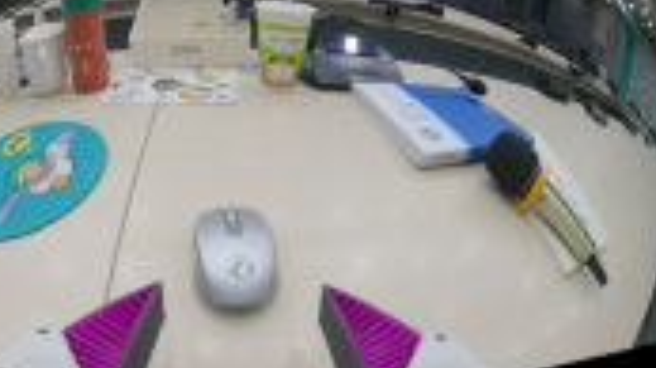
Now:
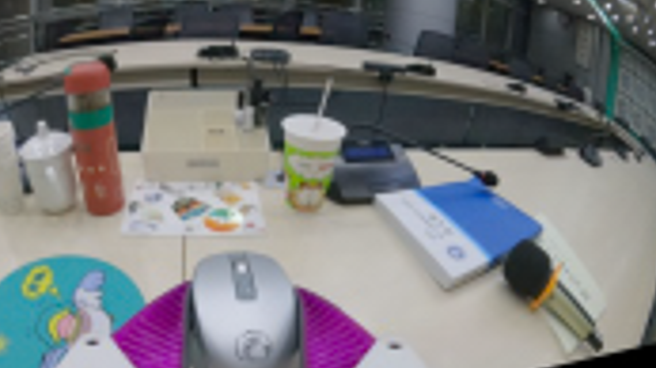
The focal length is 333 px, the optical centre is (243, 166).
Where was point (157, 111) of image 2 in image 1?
[148, 9]
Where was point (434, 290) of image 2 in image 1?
[407, 167]
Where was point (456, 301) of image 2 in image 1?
[432, 183]
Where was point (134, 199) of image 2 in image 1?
[118, 79]
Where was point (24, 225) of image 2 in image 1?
[16, 107]
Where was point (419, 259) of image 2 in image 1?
[391, 138]
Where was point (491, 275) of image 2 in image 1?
[473, 168]
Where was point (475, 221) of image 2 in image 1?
[458, 116]
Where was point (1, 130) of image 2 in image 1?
[3, 24]
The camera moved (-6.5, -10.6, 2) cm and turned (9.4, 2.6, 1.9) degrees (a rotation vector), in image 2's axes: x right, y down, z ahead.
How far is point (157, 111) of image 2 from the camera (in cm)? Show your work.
In image 1: (148, 9)
Lens distortion: too large to triangulate
Depth ≈ 62.1 cm
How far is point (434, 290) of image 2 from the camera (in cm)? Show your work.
In image 1: (407, 167)
Lens distortion: too large to triangulate
Depth ≈ 35.7 cm
